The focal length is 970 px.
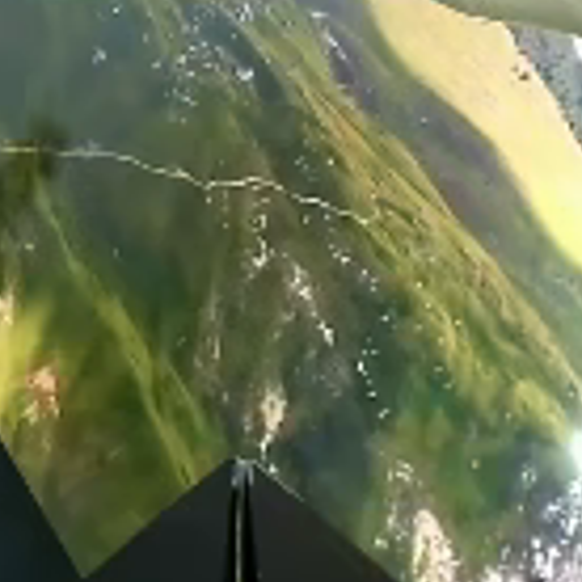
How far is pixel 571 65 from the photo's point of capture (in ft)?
1.783

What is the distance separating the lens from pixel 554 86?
537 millimetres

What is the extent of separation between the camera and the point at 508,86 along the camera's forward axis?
53.3 centimetres

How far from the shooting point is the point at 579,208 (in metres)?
0.513
